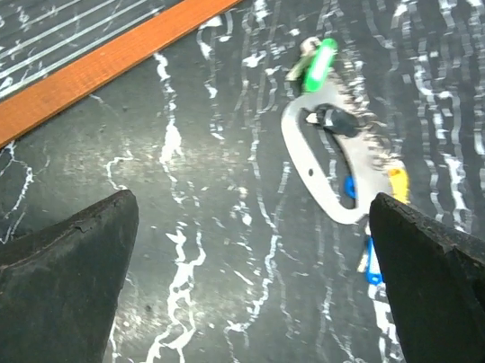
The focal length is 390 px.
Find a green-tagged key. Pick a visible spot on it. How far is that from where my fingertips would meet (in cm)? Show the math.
Where the fingertips would meet: pixel (252, 197), depth ~ 14.9 cm
Green-tagged key: pixel (319, 66), depth ~ 33.7 cm
Forward = object depth - fingertip depth = 33.7 - 14.9 = 18.8 cm
Right of the fingertips ~ 5.6 cm
Down from the fingertips ~ -9.1 cm
Straight-line distance = sqrt(forward**2 + right**2 + down**2) = sqrt(18.8**2 + 5.6**2 + (-9.1)**2) = 21.6 cm
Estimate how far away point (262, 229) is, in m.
0.313
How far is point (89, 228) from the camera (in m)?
0.106
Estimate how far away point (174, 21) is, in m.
0.272
